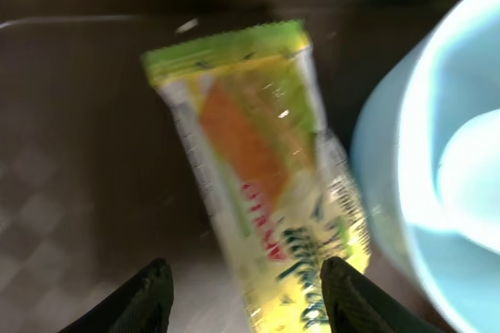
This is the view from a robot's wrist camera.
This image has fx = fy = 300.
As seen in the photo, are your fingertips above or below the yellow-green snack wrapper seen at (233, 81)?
below
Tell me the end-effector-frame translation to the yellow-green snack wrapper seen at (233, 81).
0.3 cm left, then 5.4 cm up, then 3.2 cm forward
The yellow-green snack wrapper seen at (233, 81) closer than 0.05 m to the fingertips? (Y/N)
N
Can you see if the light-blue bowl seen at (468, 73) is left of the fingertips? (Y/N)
N
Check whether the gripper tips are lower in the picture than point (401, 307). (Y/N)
N
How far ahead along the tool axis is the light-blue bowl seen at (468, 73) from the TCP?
7.4 cm
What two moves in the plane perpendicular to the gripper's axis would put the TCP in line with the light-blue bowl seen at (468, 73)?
10.6 cm right, then 5.0 cm up
